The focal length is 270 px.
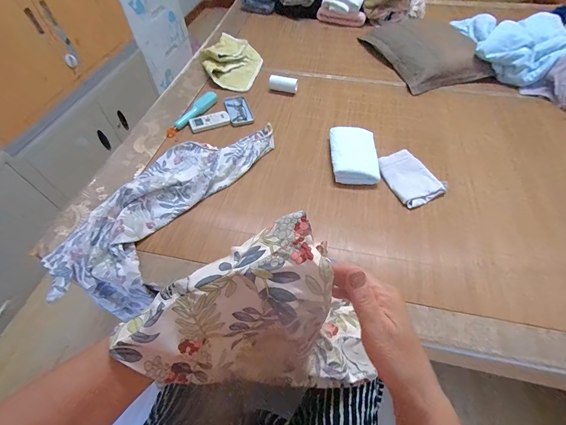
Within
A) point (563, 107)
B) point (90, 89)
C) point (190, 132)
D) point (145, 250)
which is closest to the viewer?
point (145, 250)

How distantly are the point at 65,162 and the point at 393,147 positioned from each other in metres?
1.487

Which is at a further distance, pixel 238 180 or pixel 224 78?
pixel 224 78

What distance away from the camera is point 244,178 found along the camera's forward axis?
2.394 ft

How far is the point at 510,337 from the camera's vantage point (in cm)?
49.3

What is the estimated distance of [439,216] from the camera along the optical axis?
26.48 inches

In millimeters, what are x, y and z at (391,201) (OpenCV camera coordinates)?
(276, -27, 682)

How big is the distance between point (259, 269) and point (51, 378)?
23.5cm

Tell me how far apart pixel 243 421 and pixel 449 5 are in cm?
205.5

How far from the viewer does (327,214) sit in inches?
26.34

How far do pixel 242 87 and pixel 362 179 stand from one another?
1.994ft

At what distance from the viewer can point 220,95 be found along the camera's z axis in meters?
0.997

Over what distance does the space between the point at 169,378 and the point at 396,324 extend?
24.3 centimetres

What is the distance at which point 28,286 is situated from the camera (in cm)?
102.0

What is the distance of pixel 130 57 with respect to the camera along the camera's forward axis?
4.918 feet

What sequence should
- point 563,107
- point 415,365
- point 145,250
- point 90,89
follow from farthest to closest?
point 90,89, point 563,107, point 145,250, point 415,365

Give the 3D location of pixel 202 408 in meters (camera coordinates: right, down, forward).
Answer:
(-0.138, 0.334, 0.458)

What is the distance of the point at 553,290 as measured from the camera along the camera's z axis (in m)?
0.586

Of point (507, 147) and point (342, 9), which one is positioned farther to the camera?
point (342, 9)

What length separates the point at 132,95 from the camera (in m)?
1.466

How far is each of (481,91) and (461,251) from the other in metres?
0.760

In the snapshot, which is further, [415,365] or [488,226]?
[488,226]

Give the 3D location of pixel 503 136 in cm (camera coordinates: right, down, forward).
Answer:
(75.1, -25.8, 91.3)
